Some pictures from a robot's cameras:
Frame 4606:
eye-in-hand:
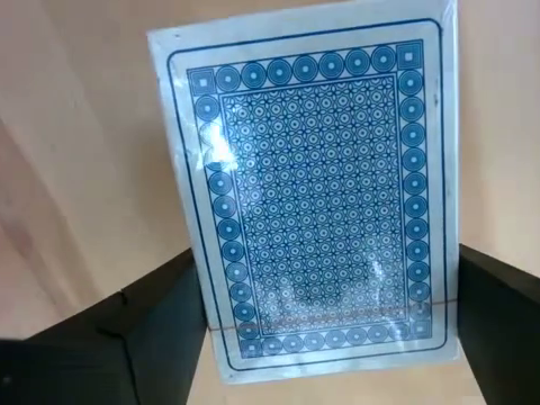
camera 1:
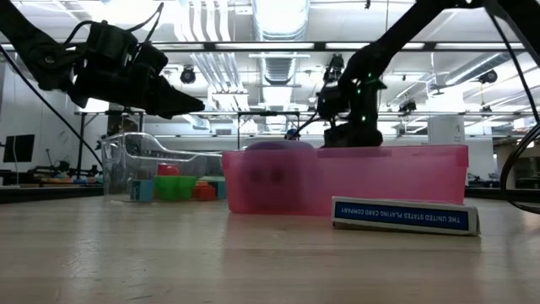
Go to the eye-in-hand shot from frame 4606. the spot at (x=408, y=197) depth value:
8.4 centimetres
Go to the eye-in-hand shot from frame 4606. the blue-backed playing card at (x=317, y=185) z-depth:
8.5 centimetres
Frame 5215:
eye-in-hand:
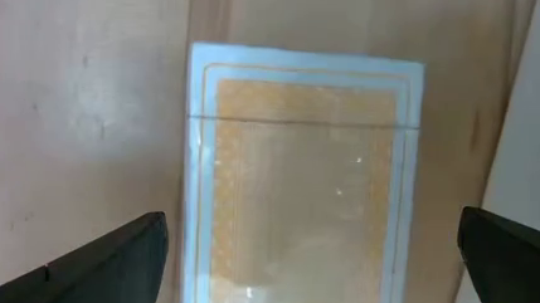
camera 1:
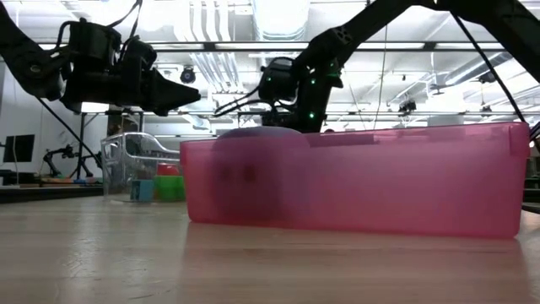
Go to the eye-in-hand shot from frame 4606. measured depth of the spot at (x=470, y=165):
14.2 centimetres
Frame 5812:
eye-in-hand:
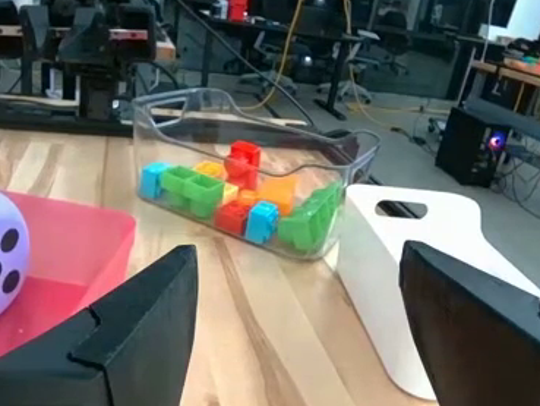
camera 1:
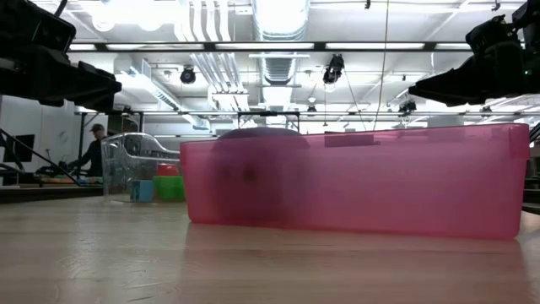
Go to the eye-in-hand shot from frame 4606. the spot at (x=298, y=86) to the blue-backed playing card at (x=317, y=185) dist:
2.2 centimetres
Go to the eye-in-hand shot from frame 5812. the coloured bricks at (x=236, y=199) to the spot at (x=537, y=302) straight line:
42.7 centimetres
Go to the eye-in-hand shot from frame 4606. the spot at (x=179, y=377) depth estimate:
8.2 centimetres
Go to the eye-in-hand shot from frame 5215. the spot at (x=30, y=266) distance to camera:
13.0 centimetres
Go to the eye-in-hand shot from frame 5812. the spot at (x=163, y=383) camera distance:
8.0 centimetres
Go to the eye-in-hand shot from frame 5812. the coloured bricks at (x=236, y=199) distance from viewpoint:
49.5 centimetres
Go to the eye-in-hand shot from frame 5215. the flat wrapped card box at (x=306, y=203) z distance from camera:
11.9 centimetres
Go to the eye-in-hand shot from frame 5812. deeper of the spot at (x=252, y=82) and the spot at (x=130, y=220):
The spot at (x=252, y=82)
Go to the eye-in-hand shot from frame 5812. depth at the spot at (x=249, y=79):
467.1 centimetres
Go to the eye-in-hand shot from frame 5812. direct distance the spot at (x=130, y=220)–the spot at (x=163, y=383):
28.5 centimetres
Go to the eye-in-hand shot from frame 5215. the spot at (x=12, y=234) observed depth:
12.8 centimetres
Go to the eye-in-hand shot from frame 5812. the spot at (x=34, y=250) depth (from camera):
36.9 centimetres
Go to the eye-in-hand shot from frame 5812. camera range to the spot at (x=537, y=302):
7.5 centimetres
